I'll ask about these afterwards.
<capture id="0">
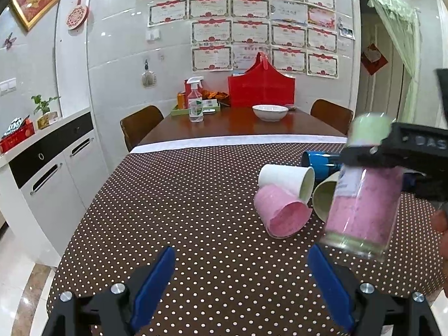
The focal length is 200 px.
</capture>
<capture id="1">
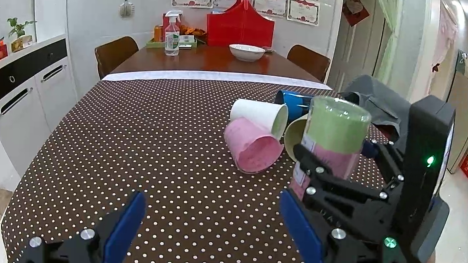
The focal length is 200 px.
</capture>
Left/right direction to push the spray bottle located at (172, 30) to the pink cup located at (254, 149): right.
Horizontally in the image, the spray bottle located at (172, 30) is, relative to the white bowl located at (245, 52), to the left.
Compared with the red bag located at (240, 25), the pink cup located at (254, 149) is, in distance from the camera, closer.
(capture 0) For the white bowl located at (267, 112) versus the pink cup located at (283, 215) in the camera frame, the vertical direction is up.
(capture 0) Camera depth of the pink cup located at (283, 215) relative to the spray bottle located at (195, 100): closer.
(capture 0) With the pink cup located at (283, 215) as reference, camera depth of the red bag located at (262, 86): farther.
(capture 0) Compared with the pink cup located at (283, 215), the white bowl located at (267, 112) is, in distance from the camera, farther.
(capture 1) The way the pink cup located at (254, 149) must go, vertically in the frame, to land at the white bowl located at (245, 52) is up.
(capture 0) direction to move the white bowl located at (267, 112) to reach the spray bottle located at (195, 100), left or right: left
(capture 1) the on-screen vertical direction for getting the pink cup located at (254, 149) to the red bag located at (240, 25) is up
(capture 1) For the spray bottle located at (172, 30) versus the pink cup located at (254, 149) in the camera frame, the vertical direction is up.
